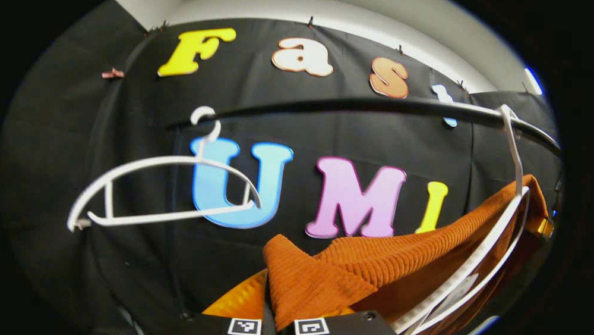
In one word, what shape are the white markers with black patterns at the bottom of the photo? Square
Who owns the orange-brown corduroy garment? Can't tell from the photo.
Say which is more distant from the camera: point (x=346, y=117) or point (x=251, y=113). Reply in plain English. For point (x=346, y=117) versus point (x=251, y=113), the deeper object is point (x=346, y=117).
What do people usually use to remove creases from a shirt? A clothes iron
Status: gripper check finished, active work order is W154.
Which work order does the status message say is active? The active work order is W154.
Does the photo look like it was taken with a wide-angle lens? Yes, the view is strongly curved and has dark, rounded edges.
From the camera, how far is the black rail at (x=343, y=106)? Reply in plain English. From where the picture was taken, the black rail at (x=343, y=106) is about 7 in away.
